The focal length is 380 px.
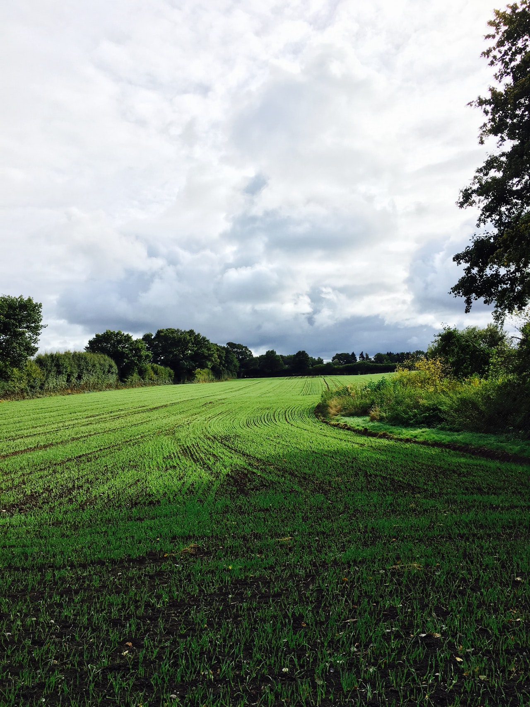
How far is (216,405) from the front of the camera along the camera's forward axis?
3291cm

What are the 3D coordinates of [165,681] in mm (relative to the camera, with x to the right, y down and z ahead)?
(-868, 2860, 3311)

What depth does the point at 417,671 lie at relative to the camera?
11.2ft

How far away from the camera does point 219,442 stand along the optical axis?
15.5m

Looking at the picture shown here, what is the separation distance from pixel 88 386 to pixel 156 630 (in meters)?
53.0

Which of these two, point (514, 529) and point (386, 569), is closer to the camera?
point (386, 569)

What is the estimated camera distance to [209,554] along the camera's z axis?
19.1 ft

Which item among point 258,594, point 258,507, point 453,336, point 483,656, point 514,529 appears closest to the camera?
point 483,656

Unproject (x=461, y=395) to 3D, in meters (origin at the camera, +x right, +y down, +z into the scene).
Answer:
(8.66, 1.86, 16.78)

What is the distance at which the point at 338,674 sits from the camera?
3.39 meters

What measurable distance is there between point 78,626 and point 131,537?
2452 millimetres

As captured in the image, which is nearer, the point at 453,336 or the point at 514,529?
the point at 514,529

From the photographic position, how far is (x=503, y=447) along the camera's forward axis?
1272 centimetres

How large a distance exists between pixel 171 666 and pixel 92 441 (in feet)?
46.1

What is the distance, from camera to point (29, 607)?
4.43 m

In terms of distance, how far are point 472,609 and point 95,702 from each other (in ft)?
12.7

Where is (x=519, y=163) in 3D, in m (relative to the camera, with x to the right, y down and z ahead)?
(9.12, -6.81, 13.63)

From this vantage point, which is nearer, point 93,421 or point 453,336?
point 93,421

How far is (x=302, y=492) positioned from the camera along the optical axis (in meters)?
8.93

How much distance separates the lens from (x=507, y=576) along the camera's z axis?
4.92 meters

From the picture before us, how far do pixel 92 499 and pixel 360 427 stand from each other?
12.8 meters

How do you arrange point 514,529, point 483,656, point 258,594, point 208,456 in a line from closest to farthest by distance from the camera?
point 483,656
point 258,594
point 514,529
point 208,456

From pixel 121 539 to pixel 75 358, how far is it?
161 feet
